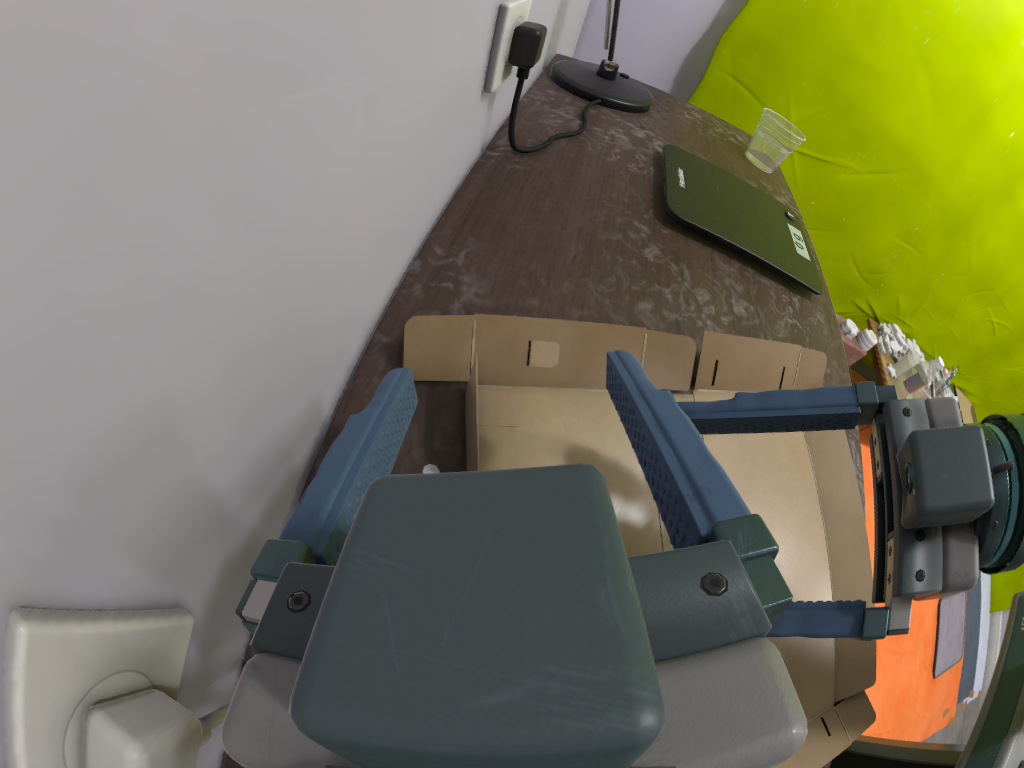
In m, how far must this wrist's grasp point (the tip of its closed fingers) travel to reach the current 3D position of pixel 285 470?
0.124

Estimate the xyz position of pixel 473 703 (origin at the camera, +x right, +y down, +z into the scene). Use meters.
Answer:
(-0.003, 0.024, 0.024)

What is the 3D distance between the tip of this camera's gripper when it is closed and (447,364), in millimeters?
80

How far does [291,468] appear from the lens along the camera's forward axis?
0.188 meters

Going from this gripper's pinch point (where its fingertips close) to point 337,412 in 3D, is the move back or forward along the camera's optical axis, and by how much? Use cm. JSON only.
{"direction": "forward", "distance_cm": 5.5}

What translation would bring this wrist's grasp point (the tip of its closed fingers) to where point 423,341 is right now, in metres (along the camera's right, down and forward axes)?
(-0.051, -0.022, 0.063)

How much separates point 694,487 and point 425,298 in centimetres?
22.5

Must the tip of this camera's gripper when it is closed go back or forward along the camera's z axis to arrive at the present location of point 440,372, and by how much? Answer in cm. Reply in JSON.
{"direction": "forward", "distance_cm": 7.0}

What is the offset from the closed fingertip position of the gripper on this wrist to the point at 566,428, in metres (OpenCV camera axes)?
(0.034, 0.030, 0.077)

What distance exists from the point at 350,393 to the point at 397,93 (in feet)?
0.553

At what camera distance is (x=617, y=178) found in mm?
383

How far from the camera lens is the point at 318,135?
11.3 centimetres

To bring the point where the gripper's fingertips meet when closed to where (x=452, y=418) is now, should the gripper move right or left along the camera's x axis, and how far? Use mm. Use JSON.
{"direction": "left", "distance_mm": 34}

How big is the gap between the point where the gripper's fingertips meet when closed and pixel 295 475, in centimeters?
13.1

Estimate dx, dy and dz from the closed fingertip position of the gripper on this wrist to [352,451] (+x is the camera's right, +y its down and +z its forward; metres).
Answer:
(-0.046, 0.023, -0.057)

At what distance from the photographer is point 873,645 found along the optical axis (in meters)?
0.186

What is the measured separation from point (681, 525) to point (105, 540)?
15.0 centimetres

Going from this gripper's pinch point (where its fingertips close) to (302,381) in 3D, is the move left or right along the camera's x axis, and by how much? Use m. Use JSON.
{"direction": "left", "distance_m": 0.099}

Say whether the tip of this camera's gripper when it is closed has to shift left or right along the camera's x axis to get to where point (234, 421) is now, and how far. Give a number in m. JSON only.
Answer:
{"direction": "left", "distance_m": 0.102}

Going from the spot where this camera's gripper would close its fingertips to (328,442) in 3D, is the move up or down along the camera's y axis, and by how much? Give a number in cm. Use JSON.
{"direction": "down", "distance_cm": 3.6}
